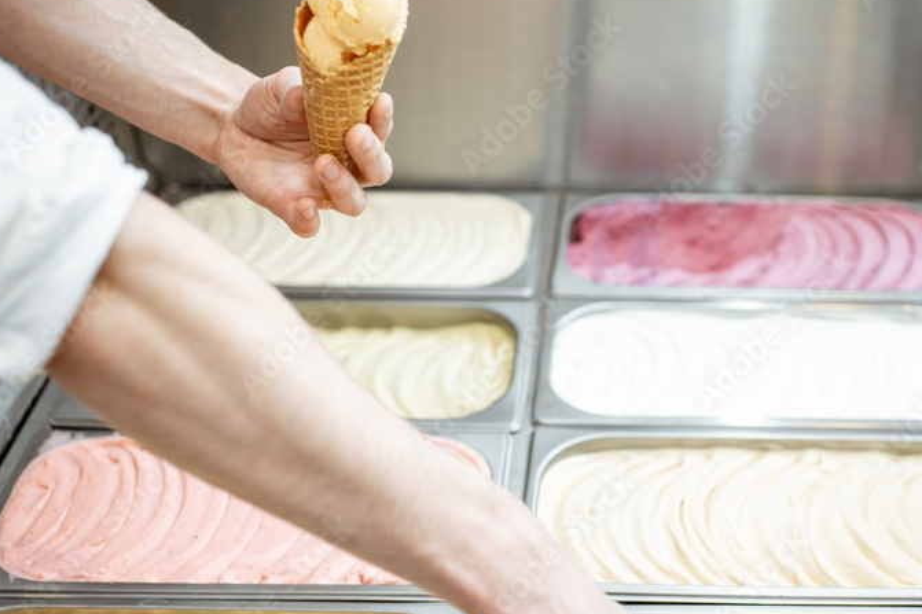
> Edge to edge, how wide is the waffle cone at pixel (338, 91)?
Looks like 4.6cm.
> i need the depth for the stainless steel ice cream tray at pixel (47, 429)
The camera is 108.2cm from the stainless steel ice cream tray at pixel (47, 429).
> Report the depth value at the yellow ice cream scoop in cone at pixel (346, 41).
The camera is 84.3cm from the yellow ice cream scoop in cone at pixel (346, 41).
